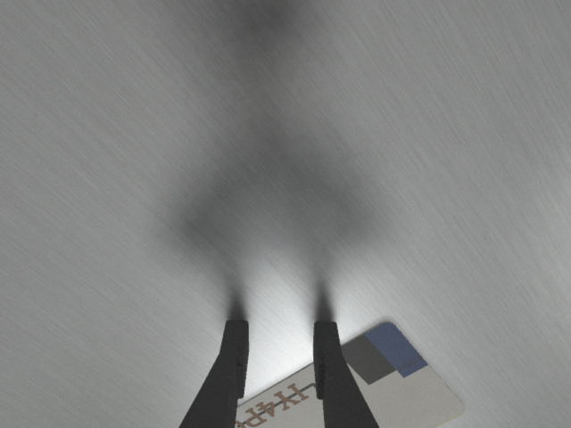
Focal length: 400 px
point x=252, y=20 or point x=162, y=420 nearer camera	point x=252, y=20
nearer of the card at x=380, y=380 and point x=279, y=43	point x=279, y=43
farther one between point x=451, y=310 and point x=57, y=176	point x=451, y=310
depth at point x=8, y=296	12 cm
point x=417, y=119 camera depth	10 cm
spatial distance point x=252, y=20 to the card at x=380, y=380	12 cm
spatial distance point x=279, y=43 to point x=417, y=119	4 cm
